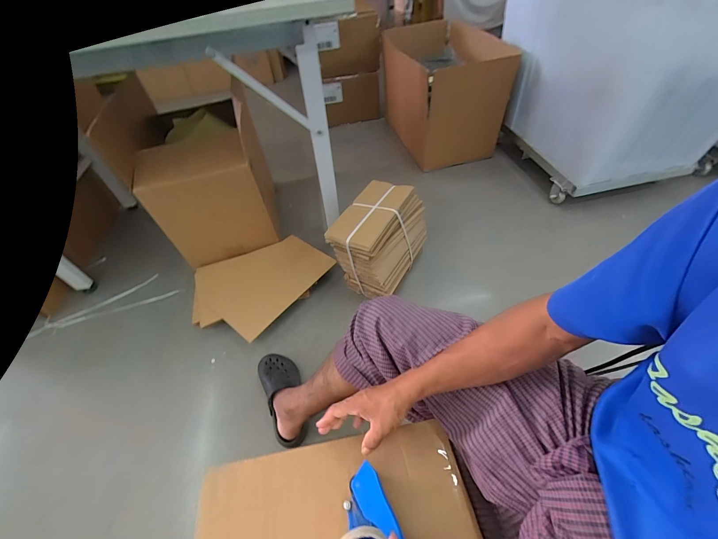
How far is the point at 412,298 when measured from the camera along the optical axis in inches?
57.17

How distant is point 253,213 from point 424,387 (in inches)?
32.18

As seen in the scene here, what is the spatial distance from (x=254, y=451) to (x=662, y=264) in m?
0.85

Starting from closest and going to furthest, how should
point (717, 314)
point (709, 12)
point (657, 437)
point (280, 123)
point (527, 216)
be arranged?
1. point (717, 314)
2. point (657, 437)
3. point (709, 12)
4. point (280, 123)
5. point (527, 216)

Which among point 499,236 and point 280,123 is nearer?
point 280,123

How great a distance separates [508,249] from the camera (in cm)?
127.5

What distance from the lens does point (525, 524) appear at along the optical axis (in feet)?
1.08

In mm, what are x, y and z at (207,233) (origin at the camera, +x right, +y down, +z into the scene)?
(-506, -121, 1010)

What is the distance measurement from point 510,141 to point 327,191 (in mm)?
886

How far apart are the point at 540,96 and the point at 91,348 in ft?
5.86

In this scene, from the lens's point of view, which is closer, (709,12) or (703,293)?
(703,293)

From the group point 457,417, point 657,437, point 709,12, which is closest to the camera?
point 657,437

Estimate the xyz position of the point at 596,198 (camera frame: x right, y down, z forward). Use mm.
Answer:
(878, -262, 1119)

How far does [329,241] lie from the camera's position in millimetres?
851

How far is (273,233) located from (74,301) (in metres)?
0.71

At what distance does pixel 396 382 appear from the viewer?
44.3cm

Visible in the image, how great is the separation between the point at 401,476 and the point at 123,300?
106.8 cm

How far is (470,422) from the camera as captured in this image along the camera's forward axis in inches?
17.31

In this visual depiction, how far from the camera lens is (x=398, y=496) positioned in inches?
17.54

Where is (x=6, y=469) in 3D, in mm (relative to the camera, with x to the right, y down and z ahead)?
(-902, 512, 773)

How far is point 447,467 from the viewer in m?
0.46

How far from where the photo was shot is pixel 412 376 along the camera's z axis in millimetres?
434

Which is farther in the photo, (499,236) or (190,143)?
(499,236)
